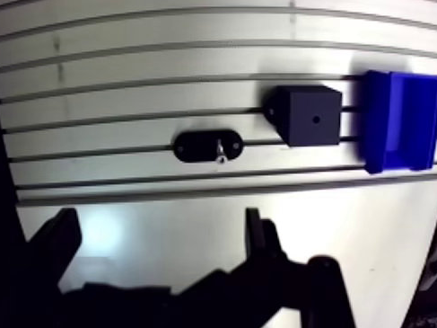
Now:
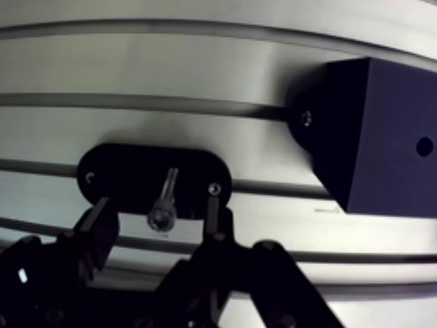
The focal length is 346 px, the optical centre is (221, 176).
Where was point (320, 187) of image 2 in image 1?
[280, 138]
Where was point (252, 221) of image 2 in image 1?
[253, 158]
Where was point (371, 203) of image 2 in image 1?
[298, 142]
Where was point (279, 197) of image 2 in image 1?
[263, 145]
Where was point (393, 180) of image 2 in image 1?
[305, 133]
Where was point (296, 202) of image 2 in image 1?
[271, 146]
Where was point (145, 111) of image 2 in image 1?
[202, 116]
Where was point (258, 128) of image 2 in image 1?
[251, 117]
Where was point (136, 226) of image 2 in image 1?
[204, 167]
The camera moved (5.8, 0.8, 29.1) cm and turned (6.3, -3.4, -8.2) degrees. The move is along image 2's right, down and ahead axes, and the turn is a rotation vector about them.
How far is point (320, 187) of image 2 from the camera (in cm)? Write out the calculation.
In image 1: (280, 138)
Lens distortion: small
Corrected for the turn = (280, 138) rotated by (-6.3, 3.4, 8.2) degrees = (303, 186)
Parallax in x = 303 - 320 = -17 px
Pixels from centre = 303 - 221 = 82 px
Depth = (focal length · move right - pixels from centre · move ahead) / parallax = (346 · 5.8 - 82 · 29.1) / (-17) = (2006.8 - 2386.2) / (-17) = -379.4 / (-17) = 22.3 cm
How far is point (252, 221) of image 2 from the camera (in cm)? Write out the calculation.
In image 1: (253, 158)
Lens distortion: small
Corrected for the turn = (253, 158) rotated by (-6.3, 3.4, 8.2) degrees = (273, 202)
Parallax in x = 273 - 252 = 21 px
Pixels from centre = 273 - 221 = 52 px
Depth = (focal length · move right - pixels from centre · move ahead) / parallax = (346 · 5.8 - 52 · 29.1) / 21 = (2006.8 - 1513.2) / 21 = 493.6 / 21 = 23.5 cm
